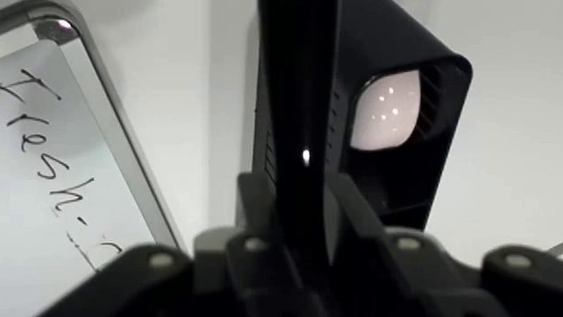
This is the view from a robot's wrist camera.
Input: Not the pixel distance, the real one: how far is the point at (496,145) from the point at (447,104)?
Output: Close to 25.8 centimetres.
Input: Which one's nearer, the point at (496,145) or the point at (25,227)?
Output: That would be the point at (25,227).
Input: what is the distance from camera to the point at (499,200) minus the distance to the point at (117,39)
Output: By about 27.7 centimetres.
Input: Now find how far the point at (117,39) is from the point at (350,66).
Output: 13.0 centimetres or so.
